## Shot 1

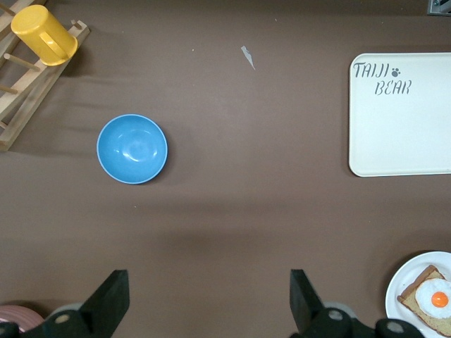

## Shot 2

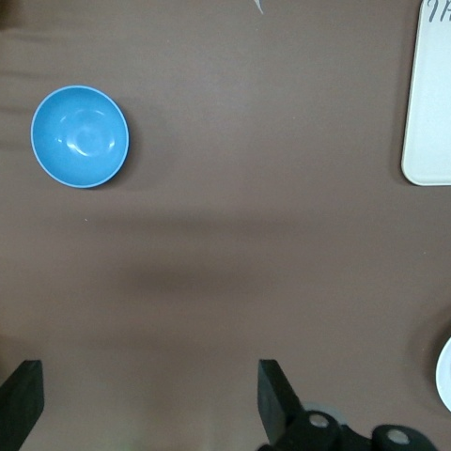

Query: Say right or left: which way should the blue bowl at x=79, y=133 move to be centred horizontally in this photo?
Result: Right
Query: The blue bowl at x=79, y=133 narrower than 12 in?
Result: Yes
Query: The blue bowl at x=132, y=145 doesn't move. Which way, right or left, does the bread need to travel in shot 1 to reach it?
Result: Left
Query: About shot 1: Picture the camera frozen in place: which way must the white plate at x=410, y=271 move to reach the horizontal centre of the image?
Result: Left
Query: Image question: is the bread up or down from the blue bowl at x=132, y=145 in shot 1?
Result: Down
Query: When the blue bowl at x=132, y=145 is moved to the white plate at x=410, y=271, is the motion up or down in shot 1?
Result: Down
